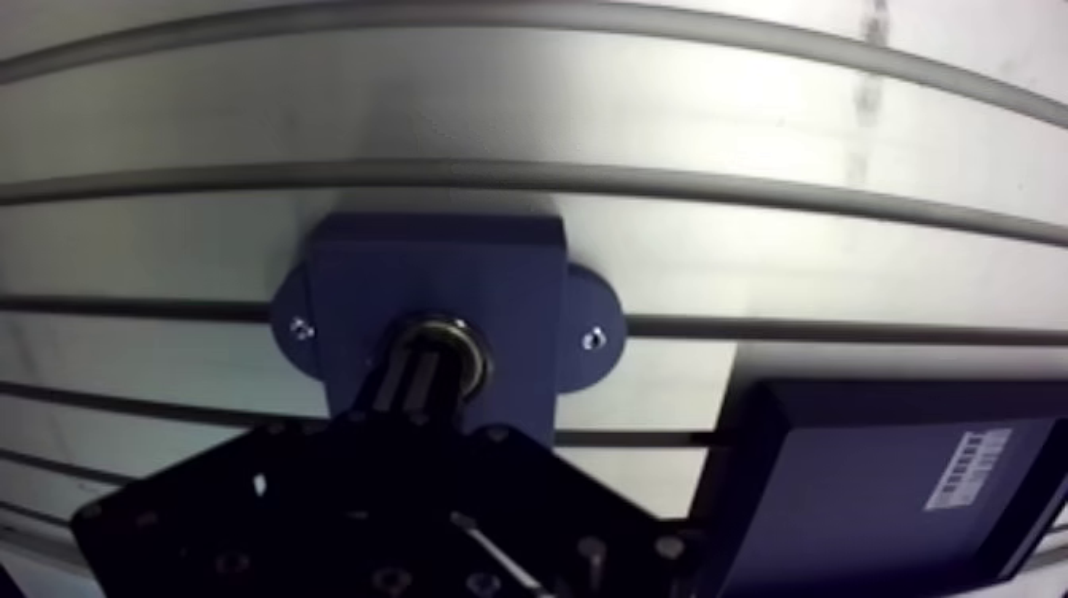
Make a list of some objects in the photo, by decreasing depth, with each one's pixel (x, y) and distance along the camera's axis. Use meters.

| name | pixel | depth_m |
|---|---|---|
| dark blue box | [830, 489] | 0.237 |
| blue mounting block | [549, 326] | 0.178 |

